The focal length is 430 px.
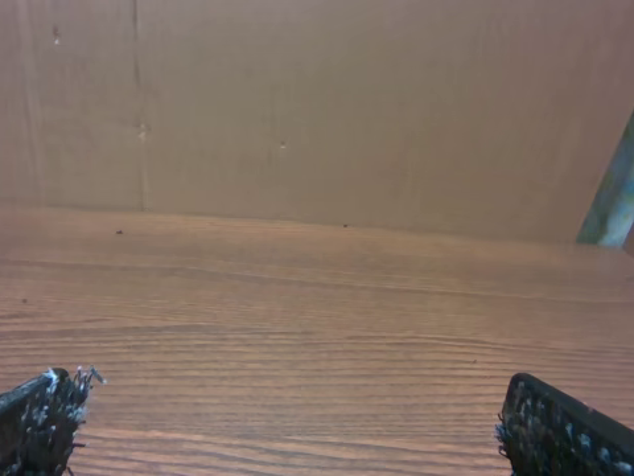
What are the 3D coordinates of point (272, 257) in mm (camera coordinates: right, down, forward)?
(-56, 24, 534)

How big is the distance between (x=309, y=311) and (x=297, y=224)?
0.709 feet

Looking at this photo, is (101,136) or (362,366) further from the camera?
(101,136)

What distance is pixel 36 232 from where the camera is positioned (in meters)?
0.52

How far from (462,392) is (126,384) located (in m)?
0.27

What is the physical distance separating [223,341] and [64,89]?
409 millimetres

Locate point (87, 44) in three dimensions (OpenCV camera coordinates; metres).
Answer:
(-0.288, -0.243, 0.521)

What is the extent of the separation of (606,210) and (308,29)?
52.1 centimetres

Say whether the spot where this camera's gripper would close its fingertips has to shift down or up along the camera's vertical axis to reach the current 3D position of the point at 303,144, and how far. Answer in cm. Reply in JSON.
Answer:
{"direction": "up", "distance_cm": 16.3}

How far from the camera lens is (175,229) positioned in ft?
1.88

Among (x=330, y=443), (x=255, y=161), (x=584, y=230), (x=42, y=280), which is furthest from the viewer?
(x=584, y=230)

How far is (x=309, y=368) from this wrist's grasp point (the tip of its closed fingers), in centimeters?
28.0

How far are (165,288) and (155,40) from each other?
1.035 ft

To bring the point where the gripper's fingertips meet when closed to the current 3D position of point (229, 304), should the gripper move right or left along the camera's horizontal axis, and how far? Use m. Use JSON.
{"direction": "left", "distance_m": 0.085}

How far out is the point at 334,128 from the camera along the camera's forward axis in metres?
0.59

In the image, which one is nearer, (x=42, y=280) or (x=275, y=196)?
(x=42, y=280)

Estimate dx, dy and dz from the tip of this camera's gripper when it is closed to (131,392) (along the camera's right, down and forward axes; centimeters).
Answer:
(-13.6, 8.2, 22.3)

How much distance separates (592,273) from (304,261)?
1.288 ft

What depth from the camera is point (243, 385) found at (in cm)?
33.9

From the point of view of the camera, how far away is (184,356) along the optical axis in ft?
1.18

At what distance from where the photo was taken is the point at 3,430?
0.07 metres

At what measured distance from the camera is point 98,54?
1.730 ft

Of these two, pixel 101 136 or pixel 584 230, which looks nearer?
pixel 101 136

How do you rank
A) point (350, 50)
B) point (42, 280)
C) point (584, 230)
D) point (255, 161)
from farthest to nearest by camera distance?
point (584, 230) → point (255, 161) → point (350, 50) → point (42, 280)

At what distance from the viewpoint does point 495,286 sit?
0.53 m

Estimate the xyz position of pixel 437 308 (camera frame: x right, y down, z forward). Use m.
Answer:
(0.130, 0.077, 0.471)

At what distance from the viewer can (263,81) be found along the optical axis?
55.6 centimetres
